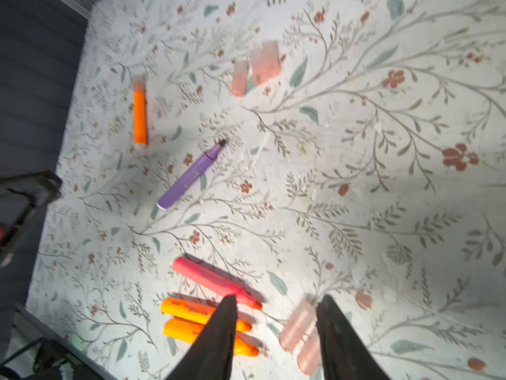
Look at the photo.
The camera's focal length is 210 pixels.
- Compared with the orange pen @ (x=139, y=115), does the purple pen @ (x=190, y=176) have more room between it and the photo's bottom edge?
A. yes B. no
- B.
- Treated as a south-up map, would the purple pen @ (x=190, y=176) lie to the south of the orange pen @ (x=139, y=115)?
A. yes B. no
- B.
